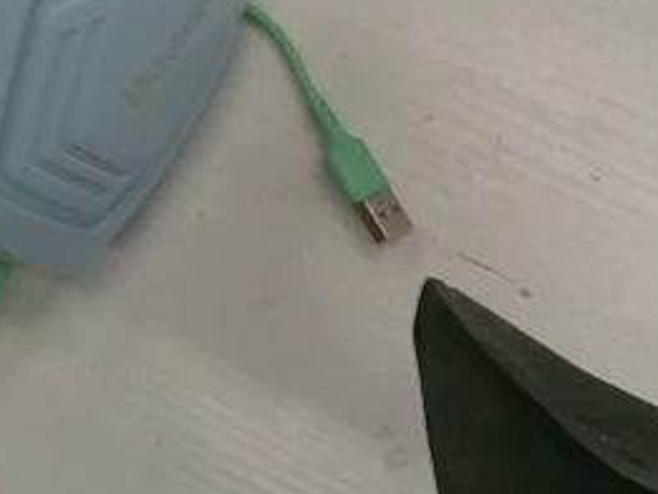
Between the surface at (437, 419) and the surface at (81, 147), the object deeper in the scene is the surface at (81, 147).
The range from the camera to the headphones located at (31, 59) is 201 mm.
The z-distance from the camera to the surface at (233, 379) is 277 mm.
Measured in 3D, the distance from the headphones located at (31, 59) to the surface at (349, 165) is 96 mm.
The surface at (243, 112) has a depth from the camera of 277 mm.
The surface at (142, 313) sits 280 mm from the camera.
